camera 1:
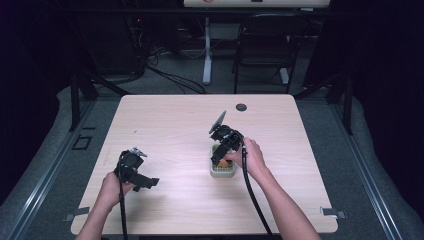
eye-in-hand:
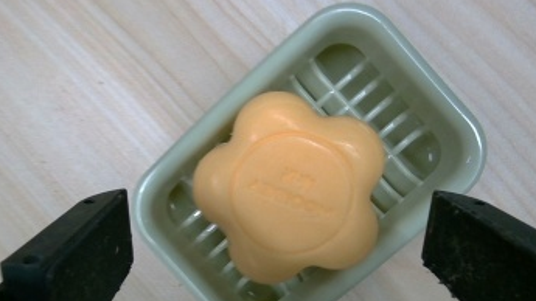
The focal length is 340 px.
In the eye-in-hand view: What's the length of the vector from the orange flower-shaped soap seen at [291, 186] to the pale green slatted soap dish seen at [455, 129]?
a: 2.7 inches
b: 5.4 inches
a
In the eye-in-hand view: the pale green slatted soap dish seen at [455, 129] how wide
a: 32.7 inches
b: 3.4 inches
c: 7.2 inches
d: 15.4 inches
b
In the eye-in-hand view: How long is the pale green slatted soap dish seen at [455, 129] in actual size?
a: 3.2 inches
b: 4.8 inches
b
